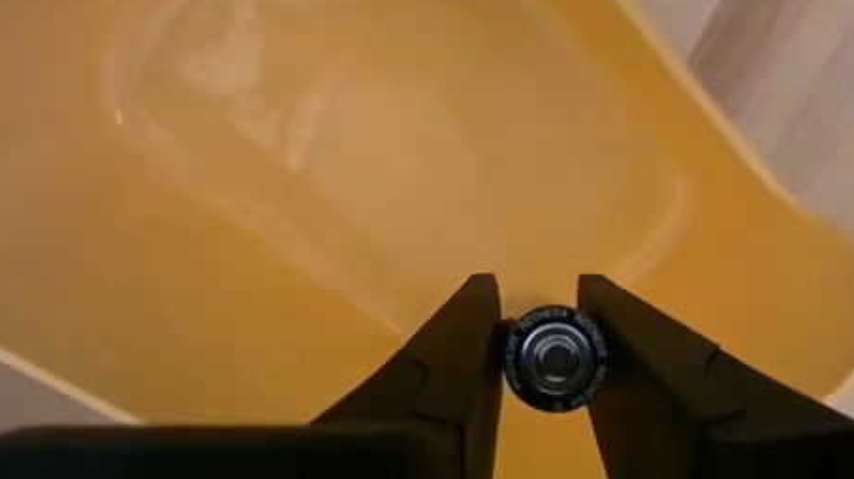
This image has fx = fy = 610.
The physical width of the battery located at x=552, y=359 comes out to 0.5 in.
The distance between the lens and the battery located at x=552, y=359 is 3.3 in.
